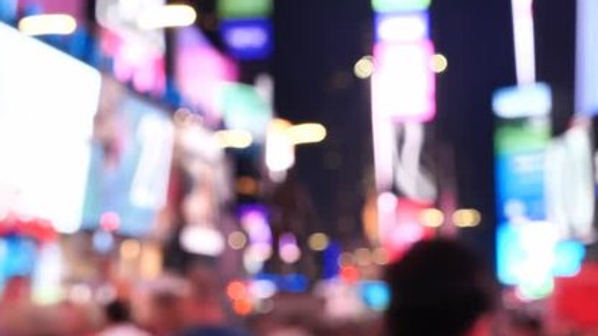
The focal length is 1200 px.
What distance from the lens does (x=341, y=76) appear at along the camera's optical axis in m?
60.6

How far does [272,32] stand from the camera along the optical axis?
5465cm

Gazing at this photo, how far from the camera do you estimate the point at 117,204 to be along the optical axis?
18.8 metres

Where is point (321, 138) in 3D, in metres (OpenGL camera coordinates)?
(1.13, 1.49, -60.56)

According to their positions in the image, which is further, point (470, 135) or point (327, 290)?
point (470, 135)

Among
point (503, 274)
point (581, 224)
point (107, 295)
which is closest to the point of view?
point (107, 295)

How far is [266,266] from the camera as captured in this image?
174 ft

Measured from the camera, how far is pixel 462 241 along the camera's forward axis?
9.80ft

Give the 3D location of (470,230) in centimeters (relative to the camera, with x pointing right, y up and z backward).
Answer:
(795, -290, -5511)

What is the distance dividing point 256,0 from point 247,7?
46 cm

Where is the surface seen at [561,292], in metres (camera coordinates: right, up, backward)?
(1.50, -0.71, -6.78)

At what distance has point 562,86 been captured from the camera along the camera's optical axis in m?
23.3

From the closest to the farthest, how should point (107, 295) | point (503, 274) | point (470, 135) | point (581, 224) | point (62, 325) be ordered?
point (62, 325)
point (107, 295)
point (581, 224)
point (503, 274)
point (470, 135)

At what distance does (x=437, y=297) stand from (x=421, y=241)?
6.6 inches

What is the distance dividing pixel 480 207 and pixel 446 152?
4.30 meters

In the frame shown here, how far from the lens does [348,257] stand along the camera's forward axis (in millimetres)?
62821

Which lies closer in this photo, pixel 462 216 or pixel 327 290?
pixel 327 290

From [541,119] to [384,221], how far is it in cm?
679

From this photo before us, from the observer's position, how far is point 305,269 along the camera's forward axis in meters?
50.2

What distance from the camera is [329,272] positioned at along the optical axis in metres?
61.9

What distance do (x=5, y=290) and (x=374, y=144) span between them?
36.0 metres

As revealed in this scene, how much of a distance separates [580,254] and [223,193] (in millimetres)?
8363

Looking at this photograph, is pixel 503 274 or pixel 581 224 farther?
pixel 503 274
